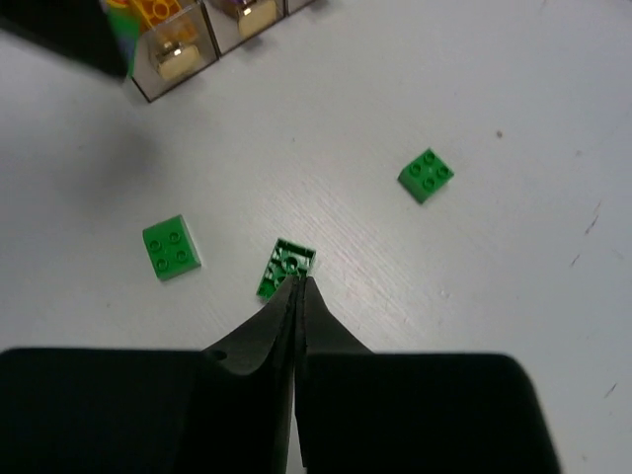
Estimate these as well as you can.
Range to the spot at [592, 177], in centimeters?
34.4cm
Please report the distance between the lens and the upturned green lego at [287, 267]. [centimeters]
30.0cm
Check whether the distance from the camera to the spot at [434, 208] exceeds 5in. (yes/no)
yes
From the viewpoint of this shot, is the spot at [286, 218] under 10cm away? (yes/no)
no
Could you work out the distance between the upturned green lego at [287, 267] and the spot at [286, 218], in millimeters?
49mm
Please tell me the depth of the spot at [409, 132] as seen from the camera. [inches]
13.8in
